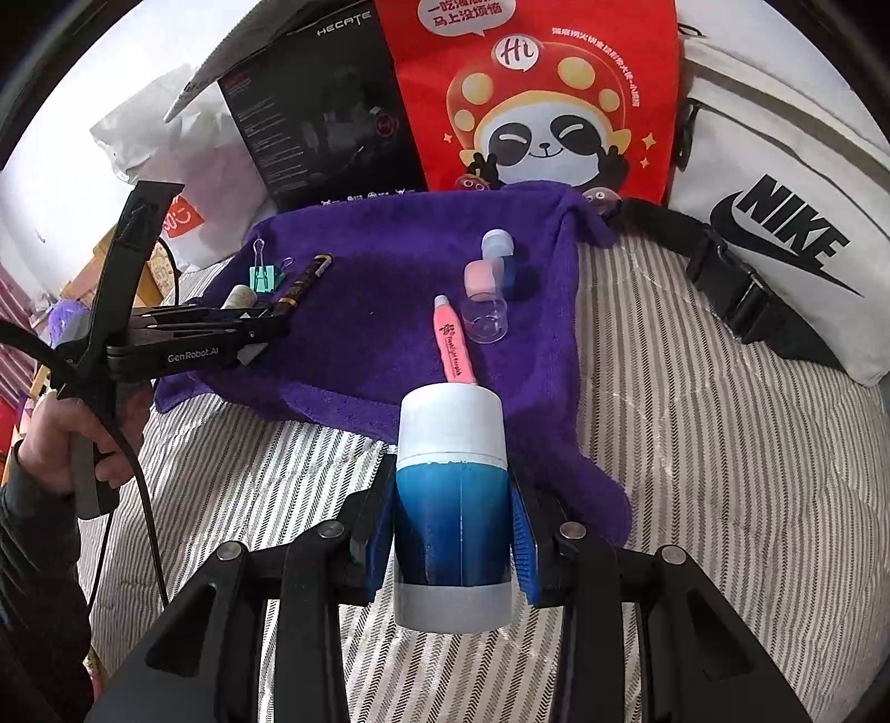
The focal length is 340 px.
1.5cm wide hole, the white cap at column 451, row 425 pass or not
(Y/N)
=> N
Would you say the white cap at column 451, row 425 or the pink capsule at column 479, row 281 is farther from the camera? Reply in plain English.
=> Of the white cap at column 451, row 425 and the pink capsule at column 479, row 281, the more remote from the camera is the pink capsule.
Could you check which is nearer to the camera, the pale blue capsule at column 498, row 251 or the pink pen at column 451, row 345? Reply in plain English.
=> Comparing how far the pale blue capsule at column 498, row 251 and the pink pen at column 451, row 345 are from the camera, the nearer is the pink pen.
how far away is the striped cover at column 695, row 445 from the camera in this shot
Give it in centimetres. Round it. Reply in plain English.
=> The striped cover at column 695, row 445 sits 15cm from the camera.
